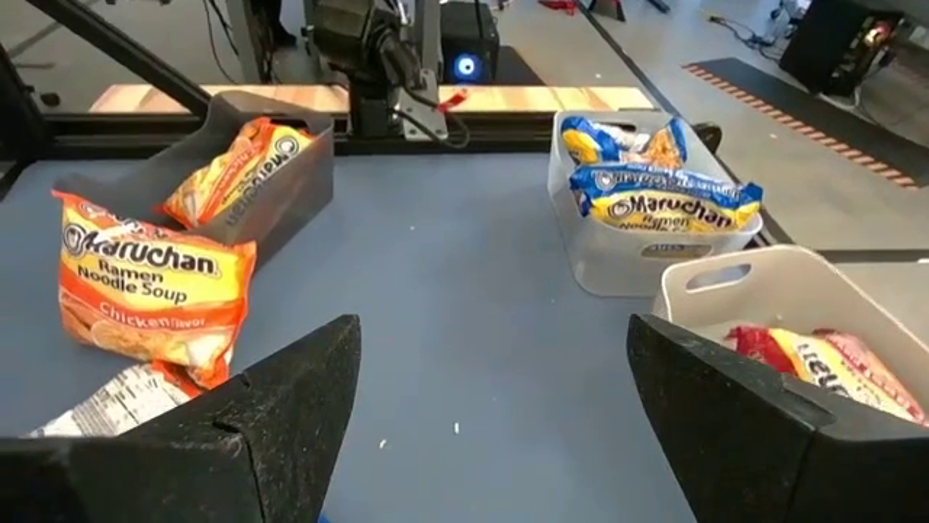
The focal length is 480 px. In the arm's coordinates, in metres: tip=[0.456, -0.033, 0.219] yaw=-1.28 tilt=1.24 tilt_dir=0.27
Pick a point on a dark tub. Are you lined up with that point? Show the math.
Dark tub: pixel (298, 173)
Going straight down, the gripper lands: below the image
Gap right in the image ≈ -0.147 m
Gap up in the image ≈ 0.289 m
Image right, in the arm's axes = (cos(yaw), sin(yaw)) = (cos(-1.28), sin(-1.28)) = (0.287, -0.958)
Image up, in the arm's axes = (-sin(yaw), cos(yaw)) = (0.958, 0.287)
Move = gap right × image right + gap up × image up = -0.147 × (0.287, -0.958) + 0.289 × (0.958, 0.287) = (0.235, 0.224) m
New position = tip + move = (0.456, -0.033) + (0.235, 0.224) = (0.691, 0.191) m
Length of the move = √(0.235² + 0.224²) = 0.325 m
Lined up (within 0.02 m)? 0.325 ≥ 0.02, so no
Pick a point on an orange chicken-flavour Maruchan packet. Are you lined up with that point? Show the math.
Orange chicken-flavour Maruchan packet: pixel (153, 284)
Going straight down, the gripper lands: below the image
Gap right in the image ≈ -0.195 m
Gap up in the image ≈ 0.141 m
Image right, in the arm's axes = (cos(yaw), sin(yaw)) = (cos(-1.28), sin(-1.28)) = (0.287, -0.958)
Image up, in the arm's axes = (-sin(yaw), cos(yaw)) = (0.958, 0.287)
Move = gap right × image right + gap up × image up = -0.195 × (0.287, -0.958) + 0.141 × (0.958, 0.287) = (0.079, 0.227) m
New position = tip + move = (0.456, -0.033) + (0.079, 0.227) = (0.535, 0.194) m
Length of the move = √(0.079² + 0.227²) = 0.240 m
Lined up (within 0.02 m)? 0.240 ≥ 0.02, so no
